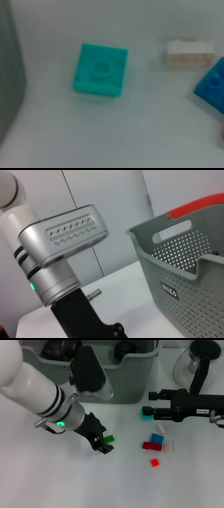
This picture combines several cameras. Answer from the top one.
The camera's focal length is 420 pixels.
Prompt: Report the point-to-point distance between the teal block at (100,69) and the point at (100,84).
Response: 12 millimeters.

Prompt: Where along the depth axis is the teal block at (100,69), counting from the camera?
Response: 277 millimeters.

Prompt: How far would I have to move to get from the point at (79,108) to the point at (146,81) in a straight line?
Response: 49 millimeters.

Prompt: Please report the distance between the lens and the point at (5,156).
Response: 255 millimeters.

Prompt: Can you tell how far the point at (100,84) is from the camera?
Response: 270 millimeters.

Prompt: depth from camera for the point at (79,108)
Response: 271 millimeters.

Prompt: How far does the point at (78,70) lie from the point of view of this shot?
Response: 274 millimeters.

